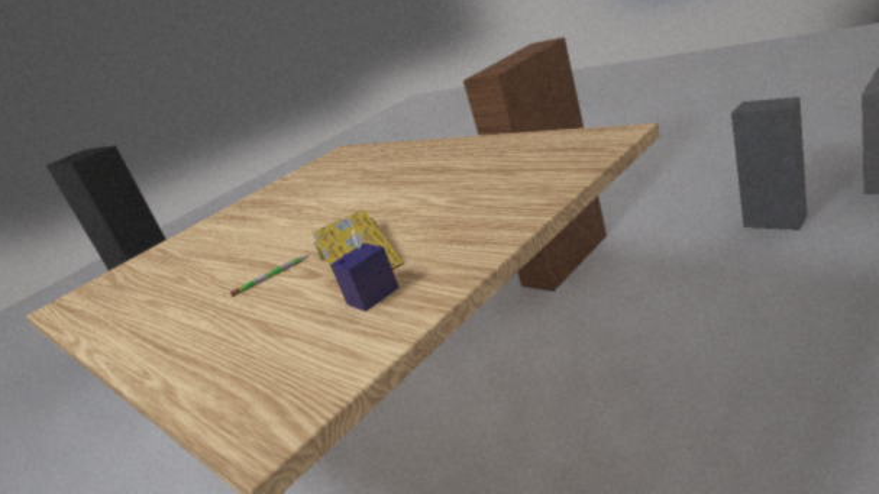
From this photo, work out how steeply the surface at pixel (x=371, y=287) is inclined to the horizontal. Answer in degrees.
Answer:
90 degrees
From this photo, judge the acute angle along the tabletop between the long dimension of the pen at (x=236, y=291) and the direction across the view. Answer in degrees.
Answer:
32 degrees
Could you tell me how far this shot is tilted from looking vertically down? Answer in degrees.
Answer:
66 degrees
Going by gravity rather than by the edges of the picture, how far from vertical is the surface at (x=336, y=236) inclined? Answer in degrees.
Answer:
80 degrees
